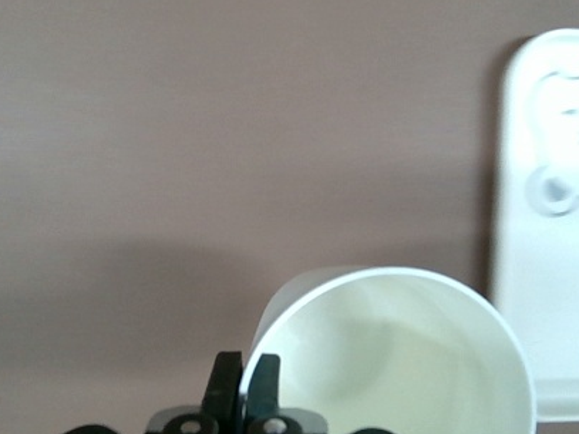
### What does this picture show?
It shows a robot gripper at the rim of a white cup, with a white rounded object nearby on a plain brownish-grey surface.

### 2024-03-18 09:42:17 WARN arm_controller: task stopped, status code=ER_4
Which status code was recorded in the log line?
The recorded status code was ER_4.

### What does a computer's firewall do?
Filters network traffic

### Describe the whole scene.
A white cup with its open end toward the camera sits at the bottom of the view, with black gripper fingers by its rim. To the right is a white object with rounded corners and raised or recessed round details. Behind them is a plain brownish-grey surface with soft shadows.

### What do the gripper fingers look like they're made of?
Black plastic or coated metal

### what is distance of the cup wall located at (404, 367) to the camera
21.7cm

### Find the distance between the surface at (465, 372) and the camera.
19.3cm

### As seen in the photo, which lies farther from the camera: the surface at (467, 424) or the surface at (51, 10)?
the surface at (51, 10)

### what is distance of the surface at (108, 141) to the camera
29.0cm

